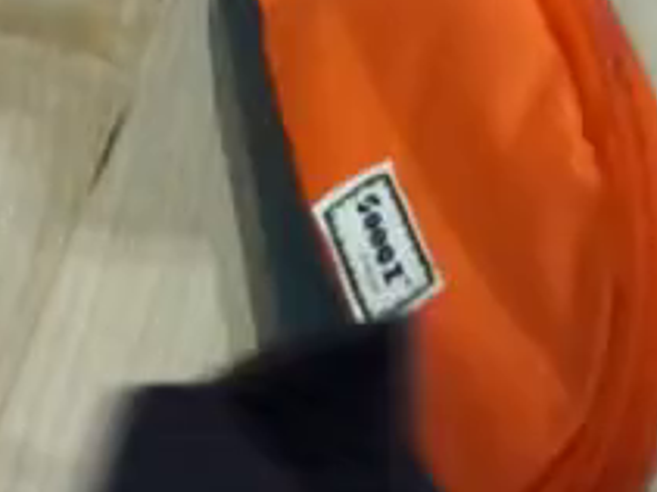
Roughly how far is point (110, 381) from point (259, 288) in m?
0.048

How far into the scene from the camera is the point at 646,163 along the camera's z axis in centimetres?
19.2

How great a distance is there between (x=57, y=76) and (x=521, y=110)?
0.153 meters

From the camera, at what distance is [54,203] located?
28.1 centimetres

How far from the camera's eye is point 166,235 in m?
0.285

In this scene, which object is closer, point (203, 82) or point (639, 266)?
point (639, 266)

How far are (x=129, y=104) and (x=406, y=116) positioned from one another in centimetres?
10.6

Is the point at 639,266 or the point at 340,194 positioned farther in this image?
the point at 340,194

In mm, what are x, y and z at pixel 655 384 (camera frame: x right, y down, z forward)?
(57, 24, 196)

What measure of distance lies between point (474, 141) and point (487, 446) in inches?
2.26

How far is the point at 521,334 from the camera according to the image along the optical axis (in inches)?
7.87

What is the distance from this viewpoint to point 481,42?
220 millimetres

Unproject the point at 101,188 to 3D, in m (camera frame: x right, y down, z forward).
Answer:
(-0.057, -0.014, 0.289)

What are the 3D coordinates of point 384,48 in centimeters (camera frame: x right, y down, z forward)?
(1.2, -4.3, 24.7)

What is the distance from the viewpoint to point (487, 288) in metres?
0.207

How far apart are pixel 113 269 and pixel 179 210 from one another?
27 mm

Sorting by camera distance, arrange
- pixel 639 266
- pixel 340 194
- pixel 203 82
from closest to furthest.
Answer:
1. pixel 639 266
2. pixel 340 194
3. pixel 203 82

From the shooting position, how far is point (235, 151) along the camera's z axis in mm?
314

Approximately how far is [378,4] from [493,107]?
0.051 meters

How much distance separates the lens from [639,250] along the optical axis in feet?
0.618

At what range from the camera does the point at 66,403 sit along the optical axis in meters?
0.245

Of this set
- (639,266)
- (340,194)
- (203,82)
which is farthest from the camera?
(203,82)
